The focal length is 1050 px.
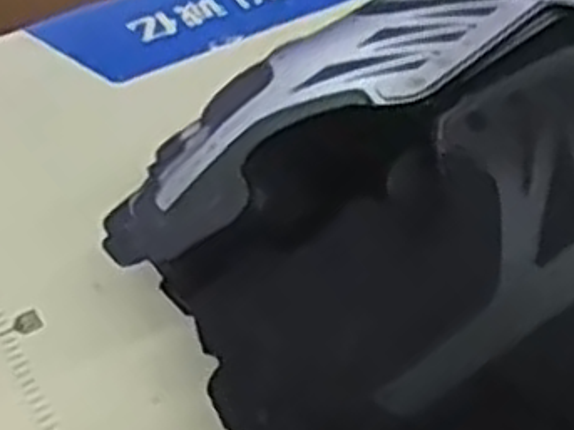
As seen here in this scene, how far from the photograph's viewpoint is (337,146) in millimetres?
407

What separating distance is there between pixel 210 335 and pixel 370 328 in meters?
0.066

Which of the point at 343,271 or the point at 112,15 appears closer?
the point at 343,271

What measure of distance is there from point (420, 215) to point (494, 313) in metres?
0.046

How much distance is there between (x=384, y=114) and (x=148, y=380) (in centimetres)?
14.4

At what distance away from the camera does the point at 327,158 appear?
406 mm

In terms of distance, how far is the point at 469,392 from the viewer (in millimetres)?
360

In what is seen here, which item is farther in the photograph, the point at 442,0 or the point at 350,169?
the point at 442,0

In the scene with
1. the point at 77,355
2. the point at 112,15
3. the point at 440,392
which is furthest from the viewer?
the point at 112,15

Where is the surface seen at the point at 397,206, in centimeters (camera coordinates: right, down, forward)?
(4.1, -0.3, 39.0)

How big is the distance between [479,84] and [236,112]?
0.107 m

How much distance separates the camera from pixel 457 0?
18.59 inches

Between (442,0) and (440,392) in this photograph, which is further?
(442,0)

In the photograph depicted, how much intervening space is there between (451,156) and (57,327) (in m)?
0.190

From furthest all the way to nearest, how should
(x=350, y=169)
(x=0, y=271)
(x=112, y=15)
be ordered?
(x=112, y=15), (x=0, y=271), (x=350, y=169)

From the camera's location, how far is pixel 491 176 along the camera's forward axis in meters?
0.384

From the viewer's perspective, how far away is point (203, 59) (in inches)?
23.07

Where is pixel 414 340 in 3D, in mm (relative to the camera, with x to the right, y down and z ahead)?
(44, 43, 364)

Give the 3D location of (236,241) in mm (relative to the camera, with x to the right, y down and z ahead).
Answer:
(-19, 10, 397)

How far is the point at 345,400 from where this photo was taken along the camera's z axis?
36.4 cm

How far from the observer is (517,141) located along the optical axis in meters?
0.390

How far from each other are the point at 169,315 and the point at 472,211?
0.148 metres

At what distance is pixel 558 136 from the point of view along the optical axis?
1.286ft
